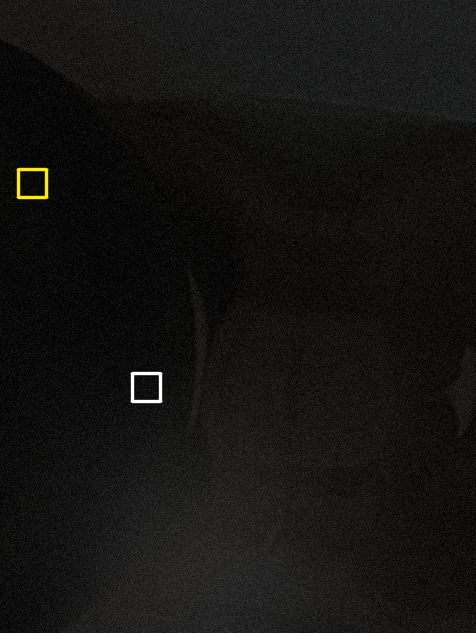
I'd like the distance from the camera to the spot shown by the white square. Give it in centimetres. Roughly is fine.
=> Roughly 8 cm from the viewpoint.
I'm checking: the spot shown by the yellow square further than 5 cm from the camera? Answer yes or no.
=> Yes.
